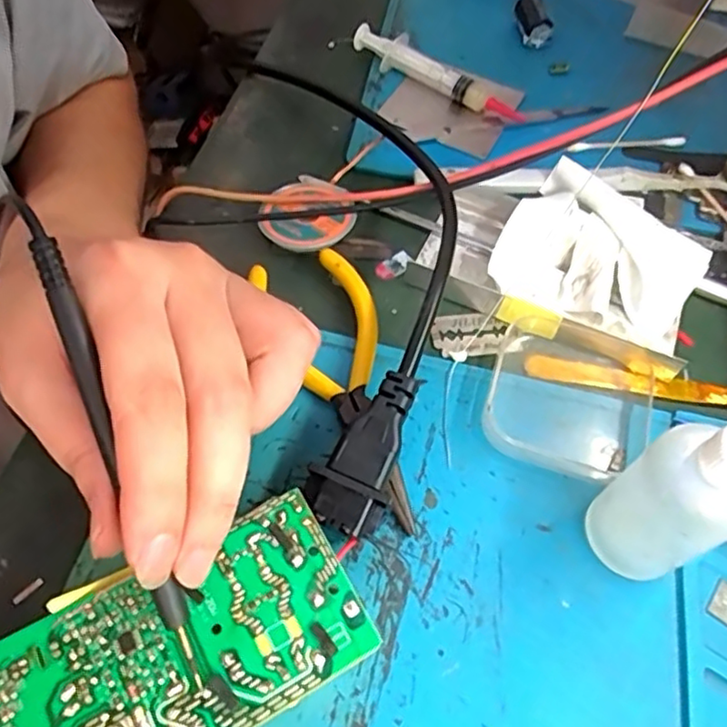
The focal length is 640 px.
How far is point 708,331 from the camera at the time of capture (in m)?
0.30

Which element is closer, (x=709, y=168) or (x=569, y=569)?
(x=569, y=569)

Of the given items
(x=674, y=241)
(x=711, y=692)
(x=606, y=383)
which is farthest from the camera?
(x=674, y=241)

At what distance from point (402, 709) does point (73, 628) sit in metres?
0.10

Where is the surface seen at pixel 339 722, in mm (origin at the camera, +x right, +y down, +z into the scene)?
(-8, 113, 201)

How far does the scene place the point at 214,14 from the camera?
1438 mm

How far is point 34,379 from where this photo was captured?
0.19m

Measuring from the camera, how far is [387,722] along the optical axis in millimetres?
202

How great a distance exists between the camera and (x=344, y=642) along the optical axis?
7.57 inches

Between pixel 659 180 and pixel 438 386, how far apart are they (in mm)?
173

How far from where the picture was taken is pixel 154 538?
0.17 metres

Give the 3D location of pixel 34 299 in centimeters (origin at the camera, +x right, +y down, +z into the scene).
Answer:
(-10.0, -1.9, 19.3)

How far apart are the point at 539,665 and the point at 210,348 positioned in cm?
15.0

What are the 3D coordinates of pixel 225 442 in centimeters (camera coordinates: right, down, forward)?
(-3.8, 2.2, 17.6)

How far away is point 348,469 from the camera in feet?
0.72

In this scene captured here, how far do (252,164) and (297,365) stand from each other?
0.598 feet

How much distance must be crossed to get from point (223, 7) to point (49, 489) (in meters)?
1.43

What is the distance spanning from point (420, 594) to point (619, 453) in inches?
3.93

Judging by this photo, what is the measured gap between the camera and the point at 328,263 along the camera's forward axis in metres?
0.29

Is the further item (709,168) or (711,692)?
(709,168)

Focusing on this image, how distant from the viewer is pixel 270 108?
0.36 meters

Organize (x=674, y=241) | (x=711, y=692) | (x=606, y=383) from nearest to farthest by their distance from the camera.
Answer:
(x=711, y=692) < (x=606, y=383) < (x=674, y=241)

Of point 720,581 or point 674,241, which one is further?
point 674,241
